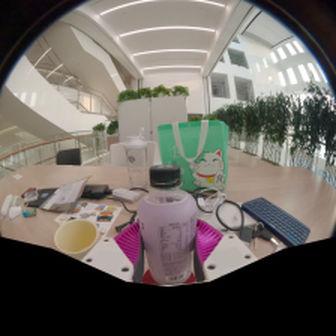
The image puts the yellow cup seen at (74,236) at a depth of seven inches.
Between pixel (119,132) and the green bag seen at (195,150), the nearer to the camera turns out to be the green bag seen at (195,150).
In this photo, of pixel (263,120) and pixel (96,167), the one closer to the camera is pixel (96,167).
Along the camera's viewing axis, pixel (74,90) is one hundred thirty-five inches out.
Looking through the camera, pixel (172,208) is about four inches away.
